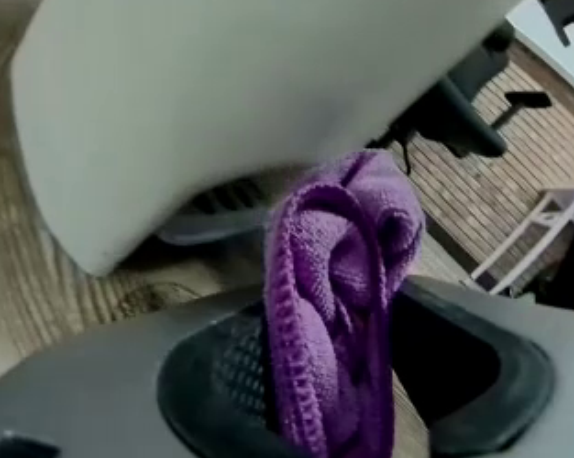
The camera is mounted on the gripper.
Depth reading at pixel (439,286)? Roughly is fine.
approx. 4 in
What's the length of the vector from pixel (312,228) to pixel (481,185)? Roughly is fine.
approx. 73 in
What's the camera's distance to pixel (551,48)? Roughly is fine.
approx. 40 in
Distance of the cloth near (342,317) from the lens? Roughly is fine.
approx. 4 in
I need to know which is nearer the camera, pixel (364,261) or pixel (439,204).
pixel (364,261)
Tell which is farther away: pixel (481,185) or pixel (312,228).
pixel (481,185)
